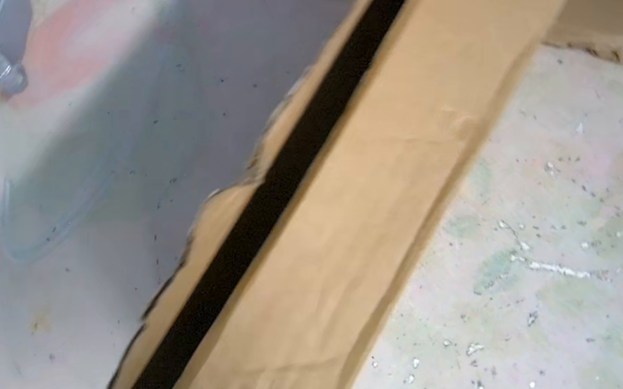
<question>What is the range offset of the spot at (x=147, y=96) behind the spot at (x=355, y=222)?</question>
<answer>Around 192 millimeters deeper.</answer>
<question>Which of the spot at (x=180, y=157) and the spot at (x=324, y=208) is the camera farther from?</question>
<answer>I think the spot at (x=180, y=157).</answer>
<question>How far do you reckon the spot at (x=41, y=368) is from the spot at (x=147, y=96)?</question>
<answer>Straight line: 214 millimeters.</answer>
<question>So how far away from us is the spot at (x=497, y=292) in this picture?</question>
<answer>About 351 millimeters.</answer>
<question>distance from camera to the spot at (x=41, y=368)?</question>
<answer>322 millimeters from the camera.</answer>
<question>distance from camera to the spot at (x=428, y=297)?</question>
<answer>The camera is 348 millimeters from the spot at (x=428, y=297).</answer>
